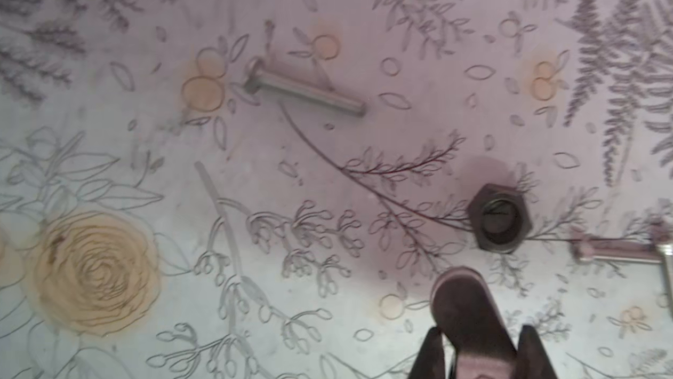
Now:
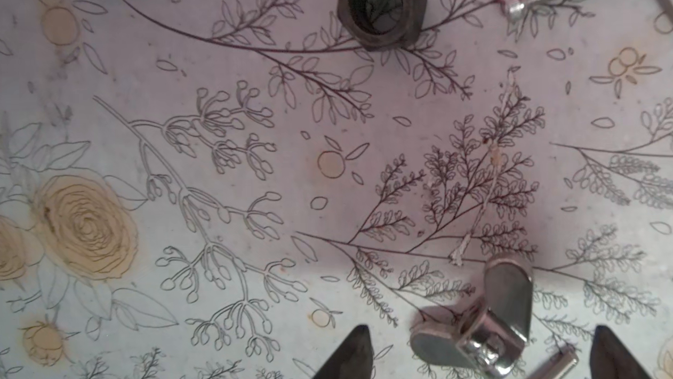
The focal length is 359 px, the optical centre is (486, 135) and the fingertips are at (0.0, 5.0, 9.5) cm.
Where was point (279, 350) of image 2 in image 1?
out of view
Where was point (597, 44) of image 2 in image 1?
[620, 297]
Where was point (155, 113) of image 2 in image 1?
[250, 202]
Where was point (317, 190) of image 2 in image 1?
[367, 323]
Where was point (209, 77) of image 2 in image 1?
[322, 195]
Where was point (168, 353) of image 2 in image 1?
out of view
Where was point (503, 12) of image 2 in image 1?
[573, 252]
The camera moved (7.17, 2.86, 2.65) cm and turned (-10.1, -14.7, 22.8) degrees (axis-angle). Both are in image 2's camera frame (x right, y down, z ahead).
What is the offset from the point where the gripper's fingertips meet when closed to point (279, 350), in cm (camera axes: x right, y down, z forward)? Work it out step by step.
Same point in image 1: out of view, so can't triangulate
Estimated depth: about 13.5 cm
Right of the camera: about -7.8 cm
Down from the camera: about 7.5 cm
Offset = (right, down, depth) - fingertips = (-7.8, 7.5, 13.5) - (0.0, 5.0, 9.5) = (-7.8, 2.5, 4.0) cm
If I closed now, would that point be between the fingertips? no
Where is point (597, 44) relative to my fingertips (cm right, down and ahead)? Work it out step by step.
Same point in image 1: (620, 297)
Lens distortion: small
Corrected for the turn = (620, 297) rotated by (10.1, 14.7, -22.8) degrees = (775, 158)
Shift in x = 775 - 597 = 178 px
Pixels from centre = 775 - 486 = 289 px
Depth = (focal length * move right - pixels from centre * move ahead) / shift = (359 * 7.17 - 289 * 2.65) / 178 = (2574.03 - 765.85) / 178 = 1808.18 / 178 = 10.2 cm
Right of the camera: about 3.1 cm
Down from the camera: about -2.4 cm
Offset = (right, down, depth) - fingertips = (3.1, -2.4, 10.2) - (0.0, 5.0, 9.5) = (3.1, -7.4, 0.7) cm
If I closed now, would that point be between the fingertips? no
